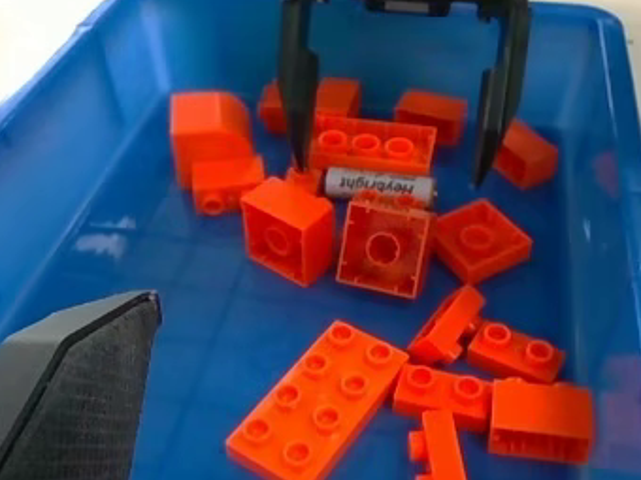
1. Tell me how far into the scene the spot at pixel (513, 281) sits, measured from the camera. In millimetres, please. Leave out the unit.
274
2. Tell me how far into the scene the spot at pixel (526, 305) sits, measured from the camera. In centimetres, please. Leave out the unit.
26.5
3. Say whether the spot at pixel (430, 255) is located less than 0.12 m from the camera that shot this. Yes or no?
No
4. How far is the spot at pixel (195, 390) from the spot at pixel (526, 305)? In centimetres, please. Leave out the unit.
12.0
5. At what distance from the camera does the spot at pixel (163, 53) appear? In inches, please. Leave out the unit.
14.5
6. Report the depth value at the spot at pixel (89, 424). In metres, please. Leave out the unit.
0.077
